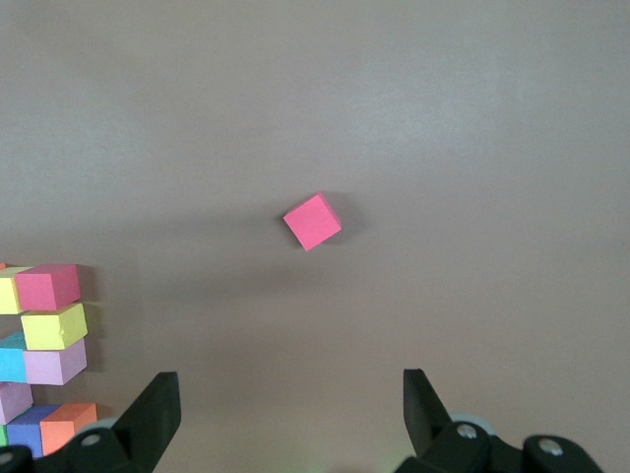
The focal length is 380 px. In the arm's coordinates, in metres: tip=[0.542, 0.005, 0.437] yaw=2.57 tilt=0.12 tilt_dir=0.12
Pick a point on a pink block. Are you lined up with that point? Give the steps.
Pink block: at (313, 221)
Spot straight below the gripper: (331, 228)
Error right in the picture ≈ -0.025 m
Error up in the picture ≈ 0.010 m
Picture right, in the arm's axes = (cos(yaw), sin(yaw)) = (cos(2.57), sin(2.57)) = (-0.841, 0.541)
Picture up, in the arm's axes = (-sin(yaw), cos(yaw)) = (-0.541, -0.841)
Move = error right · picture right + error up · picture up = -0.025 · (-0.841, 0.541) + 0.010 · (-0.541, -0.841) = (0.016, -0.022) m
Target = tip + move = (0.542, 0.005) + (0.016, -0.022) = (0.558, -0.017) m
Distance to move = √(0.016² + (-0.022)²) = 0.027 m
Lined up (within 0.02 m)? 0.027 ≥ 0.02, so no
